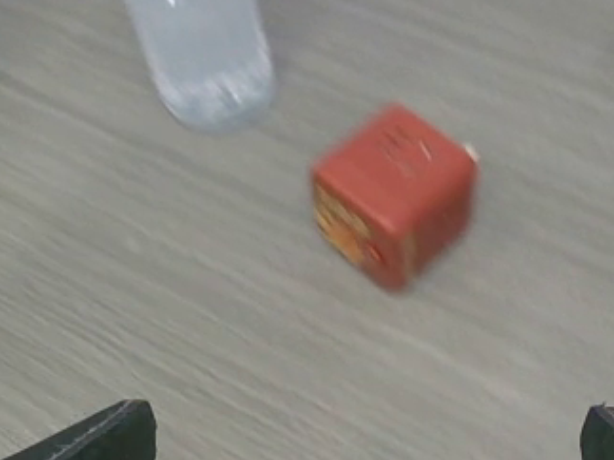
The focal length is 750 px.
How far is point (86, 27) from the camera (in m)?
0.457
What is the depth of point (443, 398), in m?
0.342
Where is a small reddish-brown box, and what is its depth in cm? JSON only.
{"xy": [394, 191], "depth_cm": 32.4}
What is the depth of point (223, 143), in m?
0.413
